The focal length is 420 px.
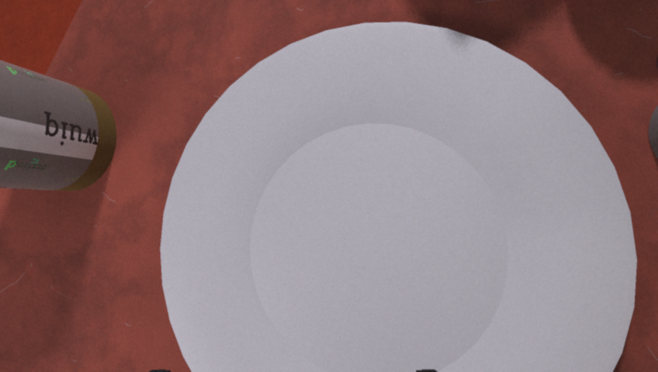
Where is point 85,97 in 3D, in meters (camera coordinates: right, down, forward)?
(-0.145, -0.053, 0.253)

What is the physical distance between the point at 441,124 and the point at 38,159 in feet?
0.68

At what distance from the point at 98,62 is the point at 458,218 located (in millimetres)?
242

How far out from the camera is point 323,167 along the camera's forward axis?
228mm

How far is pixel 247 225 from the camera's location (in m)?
0.24

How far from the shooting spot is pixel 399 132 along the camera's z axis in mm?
219

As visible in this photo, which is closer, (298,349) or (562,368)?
(562,368)

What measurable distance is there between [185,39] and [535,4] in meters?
0.20

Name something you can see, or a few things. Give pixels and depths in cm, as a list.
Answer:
- plate [396, 215]: 21.7 cm

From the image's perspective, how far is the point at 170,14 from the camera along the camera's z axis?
26.1 centimetres

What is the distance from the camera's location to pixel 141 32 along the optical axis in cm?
26.6

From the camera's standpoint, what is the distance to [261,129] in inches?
9.10

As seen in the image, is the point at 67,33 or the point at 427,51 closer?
the point at 427,51

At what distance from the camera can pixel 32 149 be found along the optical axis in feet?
0.70

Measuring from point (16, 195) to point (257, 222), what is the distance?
176 mm

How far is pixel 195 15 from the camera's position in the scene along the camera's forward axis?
257 millimetres

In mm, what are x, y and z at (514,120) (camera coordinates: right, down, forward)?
(87, -31, 199)

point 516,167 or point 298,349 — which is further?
point 298,349
